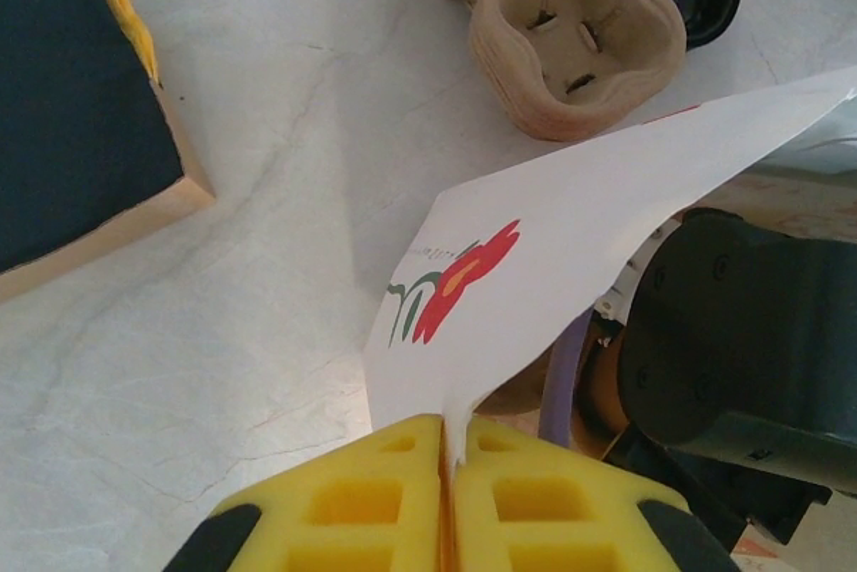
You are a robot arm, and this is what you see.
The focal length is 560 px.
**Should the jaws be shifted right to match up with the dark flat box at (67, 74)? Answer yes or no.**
no

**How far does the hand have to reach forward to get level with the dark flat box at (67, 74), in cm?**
24.3 cm

